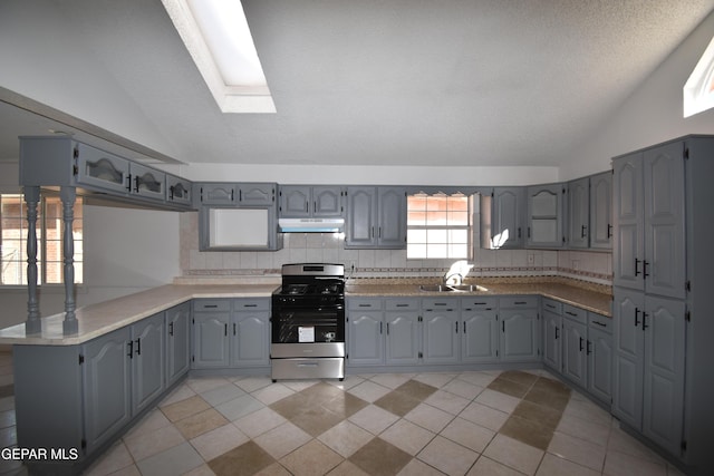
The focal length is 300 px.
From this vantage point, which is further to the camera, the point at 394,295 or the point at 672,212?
the point at 394,295

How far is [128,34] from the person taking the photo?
7.92 ft

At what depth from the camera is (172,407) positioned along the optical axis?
270cm

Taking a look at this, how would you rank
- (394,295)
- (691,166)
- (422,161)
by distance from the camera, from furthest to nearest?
1. (422,161)
2. (394,295)
3. (691,166)

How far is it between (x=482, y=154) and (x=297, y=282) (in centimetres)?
283

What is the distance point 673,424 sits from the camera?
6.48 feet

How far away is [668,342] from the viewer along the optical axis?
2.03m

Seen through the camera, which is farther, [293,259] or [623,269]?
[293,259]

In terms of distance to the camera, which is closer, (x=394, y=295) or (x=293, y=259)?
(x=394, y=295)

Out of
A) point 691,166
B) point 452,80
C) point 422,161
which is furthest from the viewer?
point 422,161

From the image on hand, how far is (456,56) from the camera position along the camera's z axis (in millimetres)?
2582

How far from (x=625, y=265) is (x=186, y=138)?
4.39 metres

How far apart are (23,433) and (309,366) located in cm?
205

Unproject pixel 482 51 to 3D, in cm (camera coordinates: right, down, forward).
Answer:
(106, -157, 255)

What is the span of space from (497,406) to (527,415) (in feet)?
0.78

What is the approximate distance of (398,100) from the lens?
10.0 ft

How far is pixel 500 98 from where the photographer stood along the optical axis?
305 cm

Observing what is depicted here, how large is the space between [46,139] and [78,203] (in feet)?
8.20

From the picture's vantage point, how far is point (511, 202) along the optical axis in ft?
12.8

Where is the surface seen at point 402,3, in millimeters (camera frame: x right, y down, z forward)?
(329, -1706, 2207)

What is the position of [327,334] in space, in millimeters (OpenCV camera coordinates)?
(-314, 1032, 3223)

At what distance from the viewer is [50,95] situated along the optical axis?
216 cm

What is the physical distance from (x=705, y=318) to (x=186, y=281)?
478 centimetres
